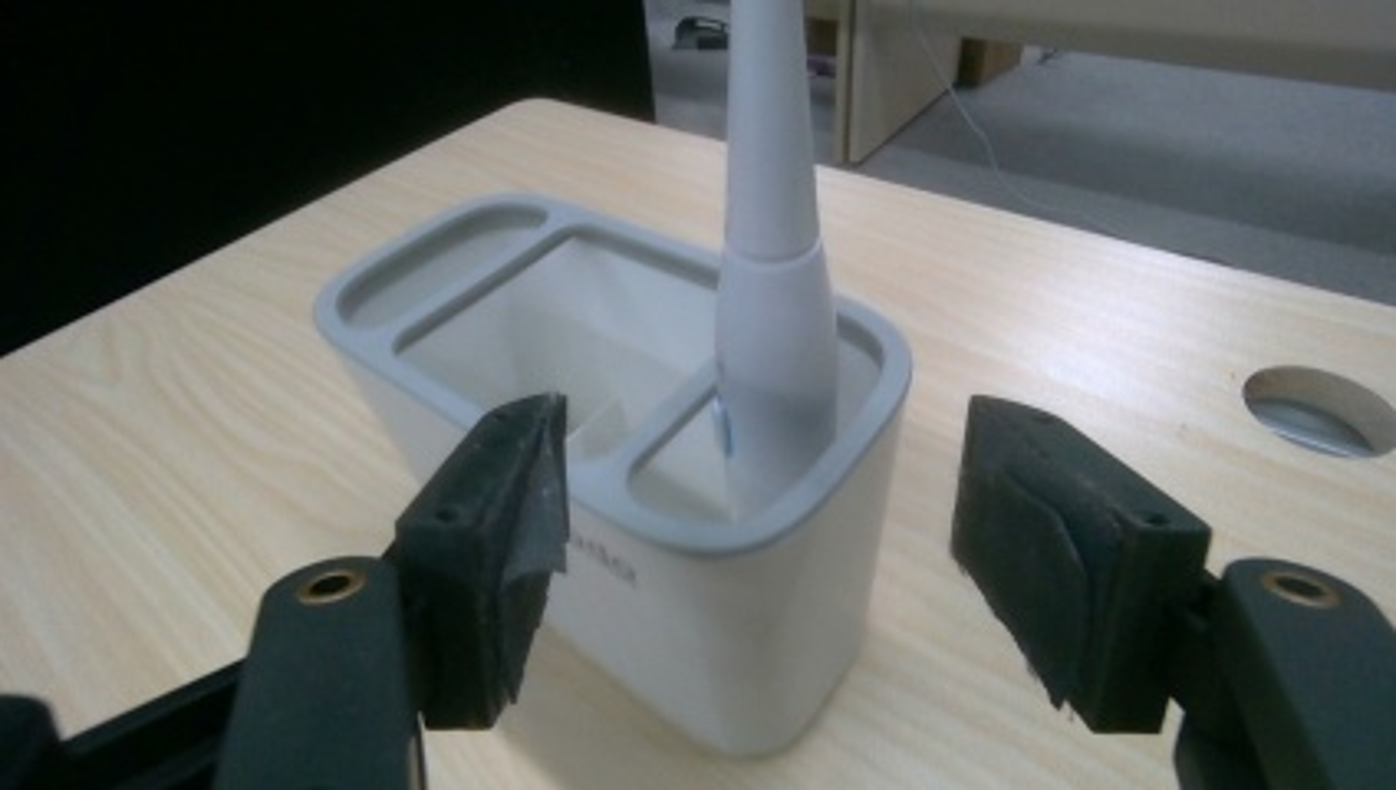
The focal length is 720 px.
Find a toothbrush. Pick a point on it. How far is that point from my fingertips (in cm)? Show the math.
Where the fingertips would meet: at (752, 449), depth: about 11.2 cm
Toothbrush: at (778, 337), depth: about 12.8 cm
Ahead = object depth - fingertip depth = 12.8 - 11.2 = 1.6 cm
Right of the fingertips: about 0.6 cm
Down from the fingertips: about -1.9 cm
Straight-line distance = sqrt(ahead^2 + right^2 + down^2) = sqrt(1.6^2 + 0.6^2 + (-1.9)^2) = 2.6 cm
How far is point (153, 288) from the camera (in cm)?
41.6
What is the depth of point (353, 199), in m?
0.47
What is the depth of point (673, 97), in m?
1.93
